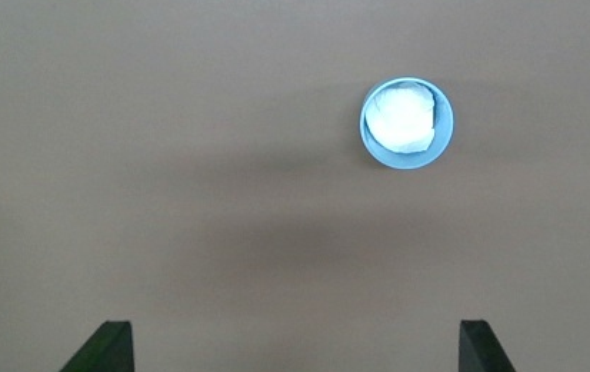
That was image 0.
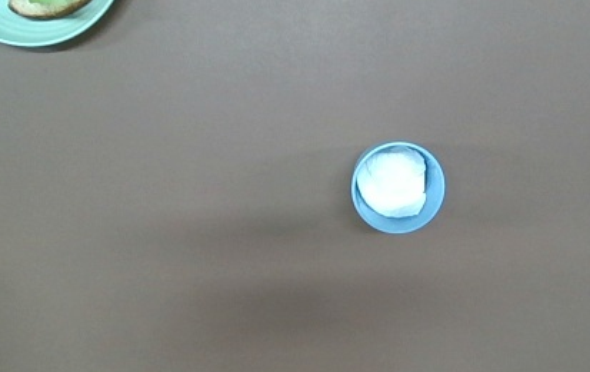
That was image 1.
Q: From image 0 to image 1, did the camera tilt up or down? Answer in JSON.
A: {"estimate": "up"}
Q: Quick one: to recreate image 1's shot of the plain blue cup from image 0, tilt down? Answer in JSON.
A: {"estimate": "no"}
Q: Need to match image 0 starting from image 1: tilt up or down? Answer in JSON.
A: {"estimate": "down"}
